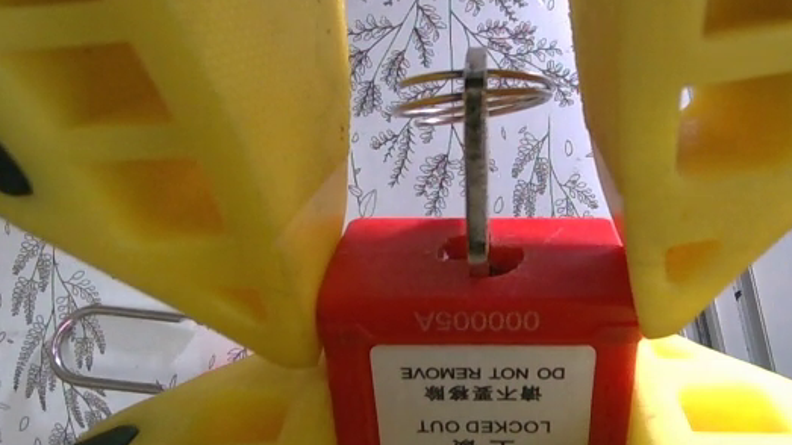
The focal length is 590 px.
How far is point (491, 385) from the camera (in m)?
0.07
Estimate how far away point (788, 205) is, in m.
0.05
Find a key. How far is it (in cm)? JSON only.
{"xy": [476, 156], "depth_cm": 7.3}
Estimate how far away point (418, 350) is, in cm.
6.8
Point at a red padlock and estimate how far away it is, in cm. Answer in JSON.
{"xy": [476, 300], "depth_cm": 6.7}
